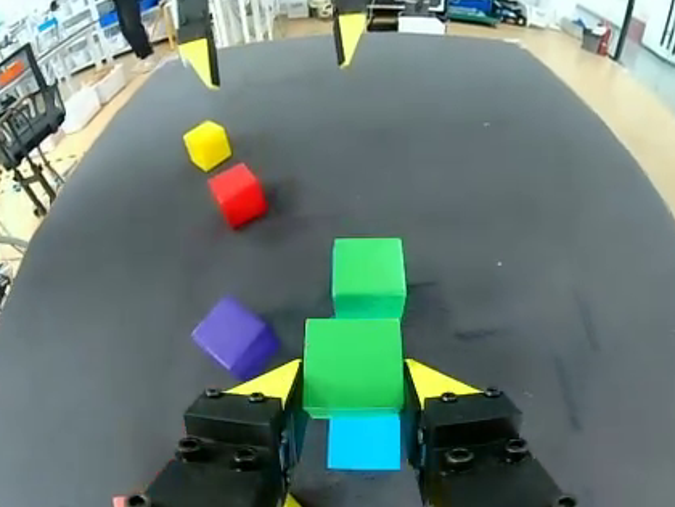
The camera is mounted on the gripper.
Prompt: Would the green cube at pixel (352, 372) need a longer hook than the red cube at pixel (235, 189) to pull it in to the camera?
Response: no

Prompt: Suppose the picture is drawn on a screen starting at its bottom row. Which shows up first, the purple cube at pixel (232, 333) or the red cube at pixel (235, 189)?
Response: the purple cube

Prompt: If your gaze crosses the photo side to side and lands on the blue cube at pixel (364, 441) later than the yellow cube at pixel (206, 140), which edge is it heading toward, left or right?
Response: right

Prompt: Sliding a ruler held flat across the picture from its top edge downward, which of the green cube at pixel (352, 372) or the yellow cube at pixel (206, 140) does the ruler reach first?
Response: the yellow cube

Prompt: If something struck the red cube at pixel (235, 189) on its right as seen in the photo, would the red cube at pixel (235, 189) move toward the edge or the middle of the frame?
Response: the edge

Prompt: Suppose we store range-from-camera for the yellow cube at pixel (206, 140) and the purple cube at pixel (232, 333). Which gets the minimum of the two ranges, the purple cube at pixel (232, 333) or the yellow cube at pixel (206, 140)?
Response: the purple cube

